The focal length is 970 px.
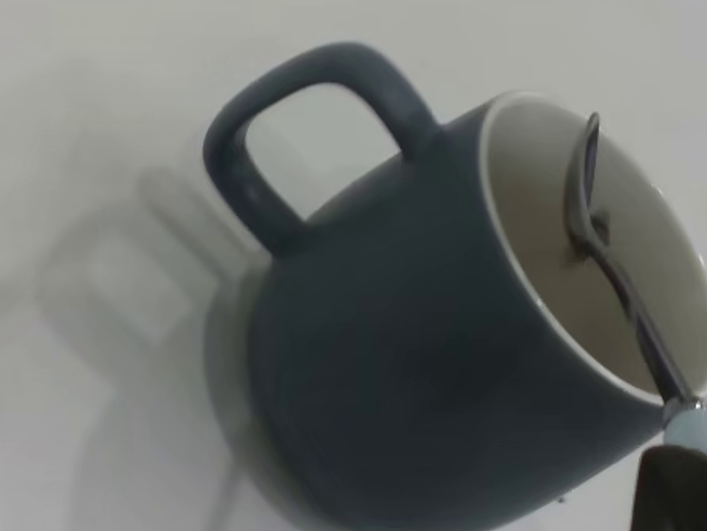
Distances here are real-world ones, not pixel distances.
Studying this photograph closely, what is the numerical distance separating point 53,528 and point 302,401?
61 mm

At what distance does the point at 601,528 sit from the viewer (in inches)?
12.11

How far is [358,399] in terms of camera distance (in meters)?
0.215

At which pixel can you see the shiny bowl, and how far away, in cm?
(587, 191), 23.1 cm

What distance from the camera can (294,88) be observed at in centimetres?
20.7

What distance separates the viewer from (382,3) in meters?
0.379

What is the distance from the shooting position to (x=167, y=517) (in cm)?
21.4

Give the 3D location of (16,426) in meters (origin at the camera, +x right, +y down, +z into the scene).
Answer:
(-0.070, 0.034, 0.203)

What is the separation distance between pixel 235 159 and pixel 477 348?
7.9 centimetres

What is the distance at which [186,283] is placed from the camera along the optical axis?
0.822 feet

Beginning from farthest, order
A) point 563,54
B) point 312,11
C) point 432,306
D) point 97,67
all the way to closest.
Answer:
1. point 563,54
2. point 312,11
3. point 97,67
4. point 432,306

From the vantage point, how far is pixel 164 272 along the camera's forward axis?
0.813ft

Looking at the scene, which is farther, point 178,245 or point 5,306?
point 178,245

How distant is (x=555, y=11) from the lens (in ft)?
1.583

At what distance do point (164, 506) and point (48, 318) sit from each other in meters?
0.050

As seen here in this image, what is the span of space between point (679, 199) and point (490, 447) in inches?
12.04

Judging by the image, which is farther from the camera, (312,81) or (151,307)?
(151,307)

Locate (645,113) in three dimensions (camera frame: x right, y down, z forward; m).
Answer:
(0.147, -0.077, 0.494)
